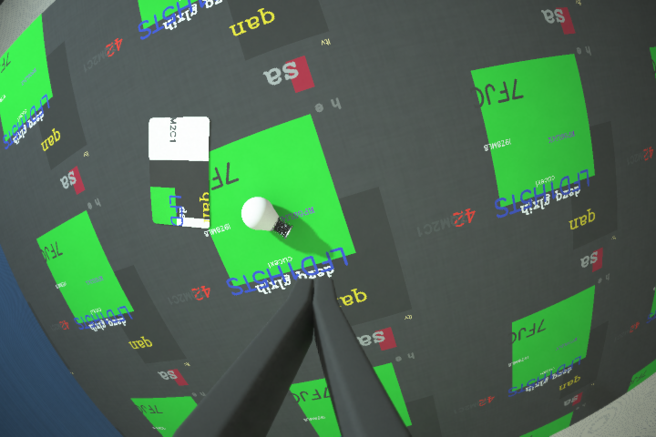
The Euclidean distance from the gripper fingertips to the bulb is 11 cm.
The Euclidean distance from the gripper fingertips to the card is 17 cm.
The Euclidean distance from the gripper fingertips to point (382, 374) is 20 cm.
